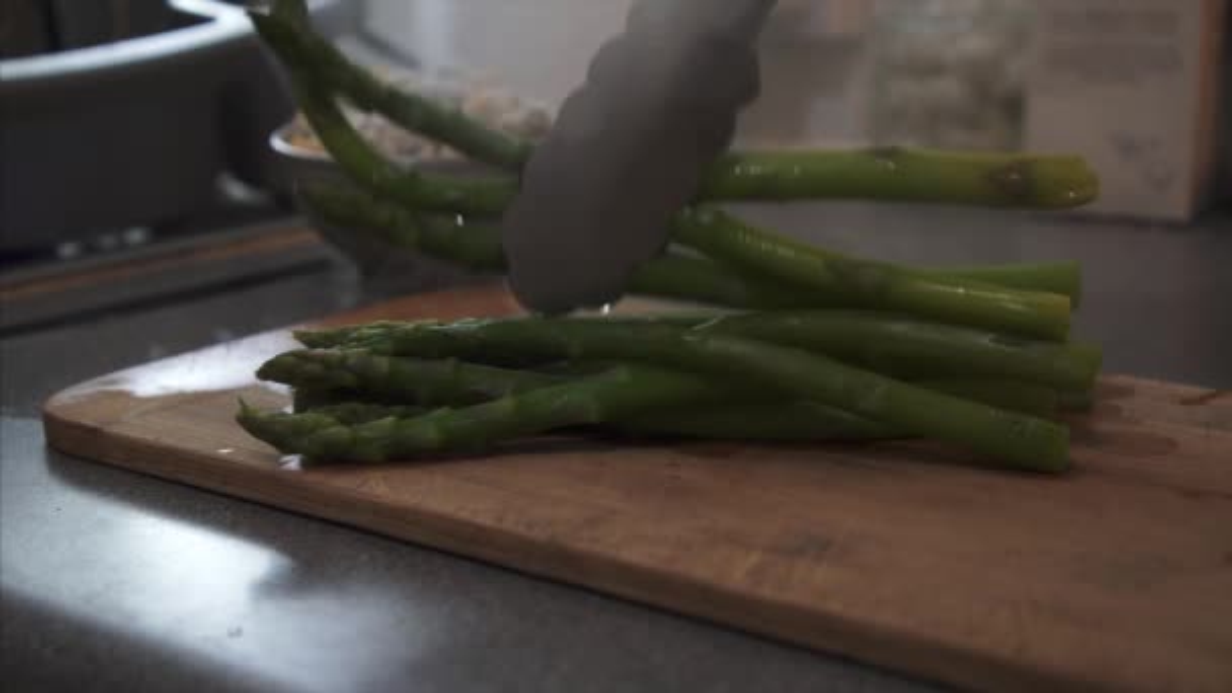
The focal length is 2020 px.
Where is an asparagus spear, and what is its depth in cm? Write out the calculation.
Position in the image: (710, 238)
Edge pixels: (309, 116), (1062, 329)
Size in the image = sqrt((1062 - 309)^2 + (329 - 116)^2) = 783 px
Actual size ≈ 17.1 cm
Depth = focal length * actual size / size in the image = 2020 * 17.1 / 783 = 44.1 cm
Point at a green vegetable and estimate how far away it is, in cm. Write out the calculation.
Position in the image: (819, 335)
Edge pixels: (296, 335), (1099, 353)
Size in the image = sqrt((1099 - 296)^2 + (353 - 335)^2) = 803 px
Actual size ≈ 17.4 cm
Depth = focal length * actual size / size in the image = 2020 * 17.4 / 803 = 43.8 cm
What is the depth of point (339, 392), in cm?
45.5
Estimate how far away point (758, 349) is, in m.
0.435
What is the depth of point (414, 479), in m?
0.417
